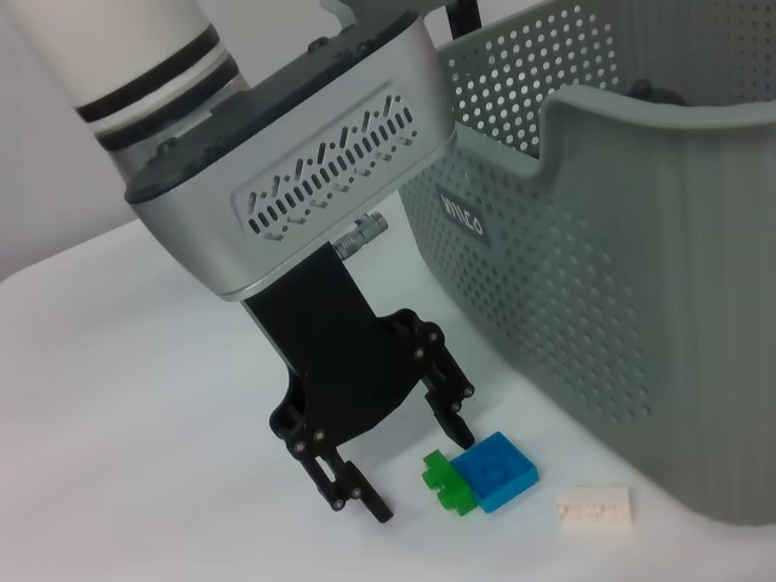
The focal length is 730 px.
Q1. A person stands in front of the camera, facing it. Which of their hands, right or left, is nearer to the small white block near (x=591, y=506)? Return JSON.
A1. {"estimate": "left"}

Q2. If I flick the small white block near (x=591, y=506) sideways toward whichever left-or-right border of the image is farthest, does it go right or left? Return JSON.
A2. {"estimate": "left"}

